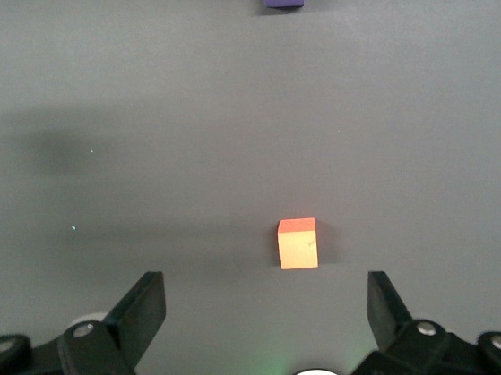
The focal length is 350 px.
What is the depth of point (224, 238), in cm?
62.5
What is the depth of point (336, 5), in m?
0.55
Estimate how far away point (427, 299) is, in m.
0.62
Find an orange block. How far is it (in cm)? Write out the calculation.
Pixel: (296, 234)
Edges: (295, 219), (299, 267)
Size in the image = √((299 - 295)² + (267 - 219)²) = 48 px
Physical size ≈ 7.9 cm
Depth = focal length · physical size / size in the image = 350 · 7.9 / 48 = 57.6 cm
